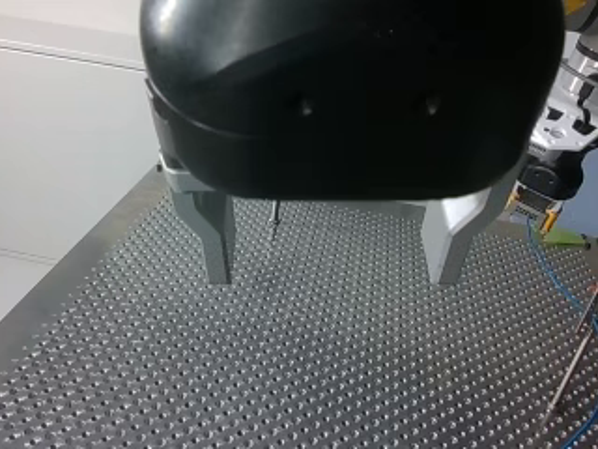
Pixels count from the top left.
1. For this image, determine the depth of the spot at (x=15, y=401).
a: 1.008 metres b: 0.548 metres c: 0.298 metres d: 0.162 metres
b
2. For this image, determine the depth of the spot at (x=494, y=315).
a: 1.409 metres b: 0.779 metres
b
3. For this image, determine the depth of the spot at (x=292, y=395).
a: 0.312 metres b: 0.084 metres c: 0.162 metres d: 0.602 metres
d
